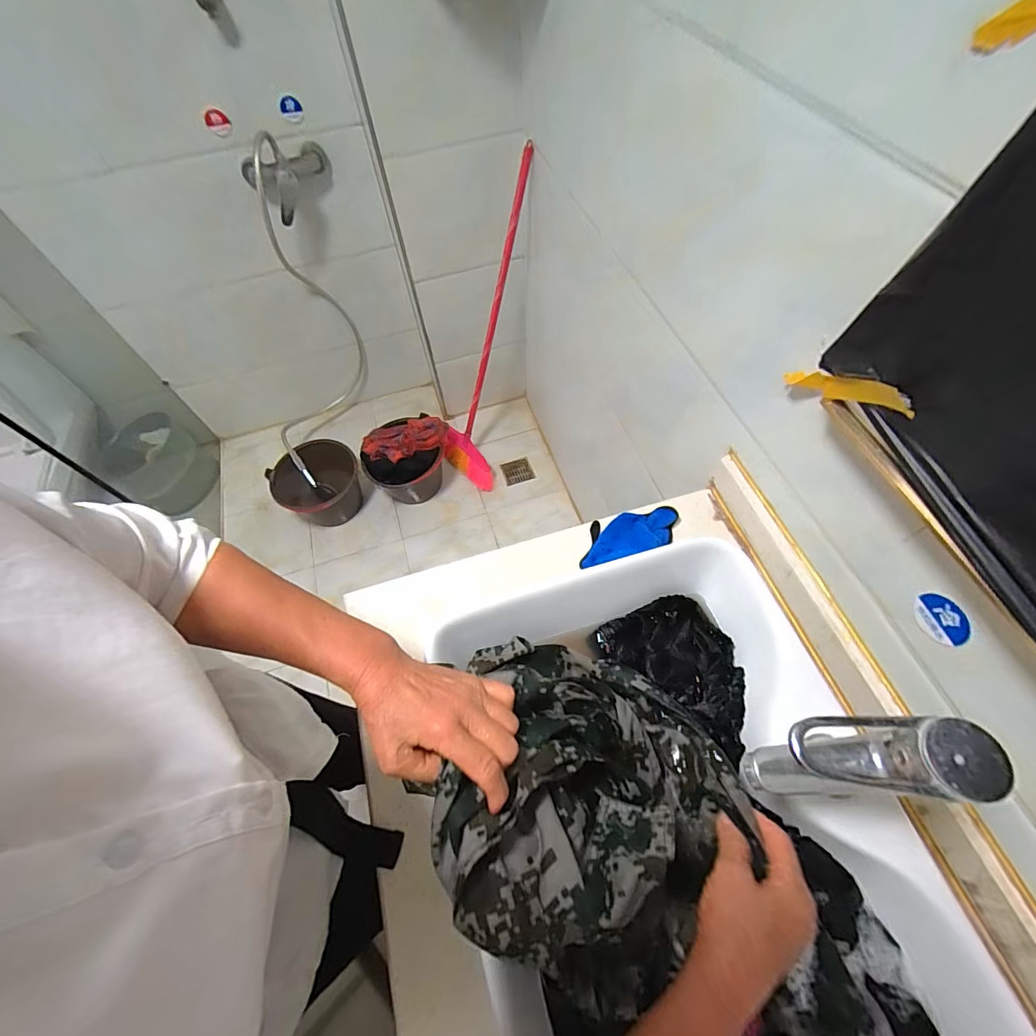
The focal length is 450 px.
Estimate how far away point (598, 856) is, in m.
0.333
